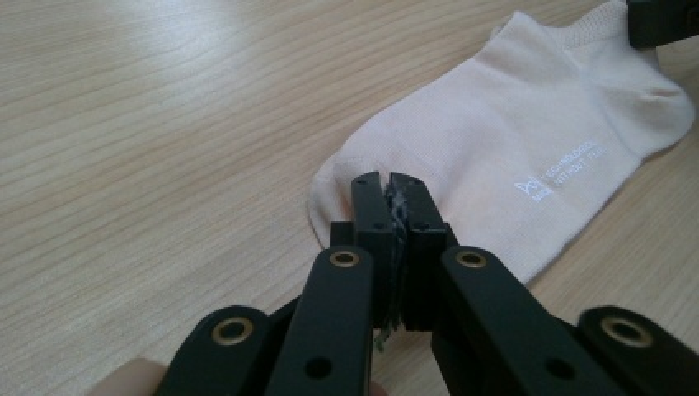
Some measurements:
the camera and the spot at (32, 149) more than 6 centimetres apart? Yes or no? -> Yes
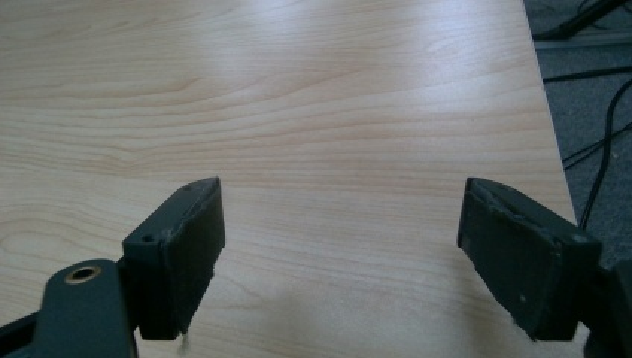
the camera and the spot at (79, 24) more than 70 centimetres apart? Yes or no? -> No
